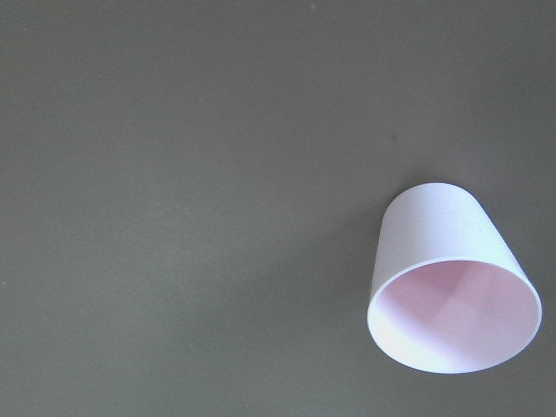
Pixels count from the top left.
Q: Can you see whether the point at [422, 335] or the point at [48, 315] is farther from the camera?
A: point at [48, 315]
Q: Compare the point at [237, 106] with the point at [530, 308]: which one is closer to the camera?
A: point at [530, 308]
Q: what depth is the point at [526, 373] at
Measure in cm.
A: 34.5
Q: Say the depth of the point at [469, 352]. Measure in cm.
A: 23.8
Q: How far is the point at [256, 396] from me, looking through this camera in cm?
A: 40.6
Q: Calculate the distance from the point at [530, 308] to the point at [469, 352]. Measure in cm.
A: 4.4
